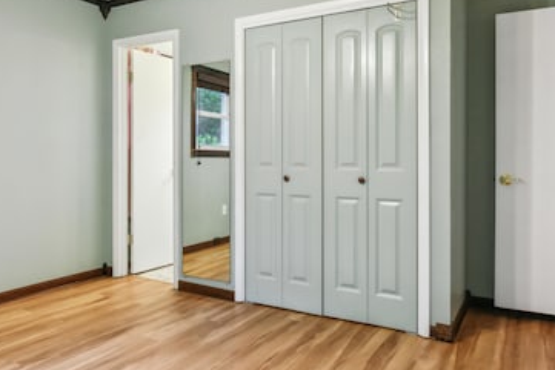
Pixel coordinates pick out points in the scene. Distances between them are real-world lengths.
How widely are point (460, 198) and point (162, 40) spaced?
2614mm

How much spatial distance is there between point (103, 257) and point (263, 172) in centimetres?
185

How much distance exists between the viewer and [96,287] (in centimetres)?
387

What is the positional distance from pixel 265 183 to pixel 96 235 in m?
1.77

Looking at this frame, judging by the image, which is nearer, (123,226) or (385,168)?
(385,168)

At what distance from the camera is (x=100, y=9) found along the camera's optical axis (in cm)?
413

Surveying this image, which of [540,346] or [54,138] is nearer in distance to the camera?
[540,346]

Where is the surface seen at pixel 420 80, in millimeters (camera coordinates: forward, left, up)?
(2961, -859, 641)

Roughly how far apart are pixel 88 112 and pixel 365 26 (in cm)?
248

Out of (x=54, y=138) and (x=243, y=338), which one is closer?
(x=243, y=338)

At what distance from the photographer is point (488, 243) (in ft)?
12.1

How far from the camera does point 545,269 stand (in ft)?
11.1

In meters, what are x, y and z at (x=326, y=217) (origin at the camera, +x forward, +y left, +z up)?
(3.30, -0.32, -0.22)

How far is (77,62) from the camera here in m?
3.95

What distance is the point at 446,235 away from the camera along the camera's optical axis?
2958 mm

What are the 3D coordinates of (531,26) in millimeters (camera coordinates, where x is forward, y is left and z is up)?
(3333, -1695, 1073)

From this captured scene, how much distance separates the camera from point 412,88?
2988 mm

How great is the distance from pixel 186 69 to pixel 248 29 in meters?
0.63

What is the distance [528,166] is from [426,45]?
1167 mm

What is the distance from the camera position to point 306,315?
3.36 meters

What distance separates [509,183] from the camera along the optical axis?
11.3 ft
